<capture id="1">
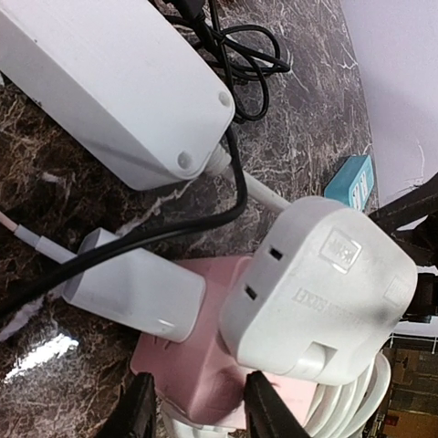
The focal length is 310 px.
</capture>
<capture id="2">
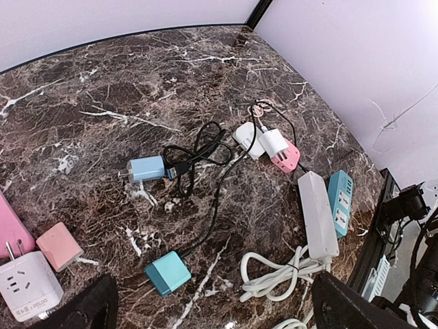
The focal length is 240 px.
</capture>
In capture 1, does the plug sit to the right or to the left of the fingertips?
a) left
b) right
b
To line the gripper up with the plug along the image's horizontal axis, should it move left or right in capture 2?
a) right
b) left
b
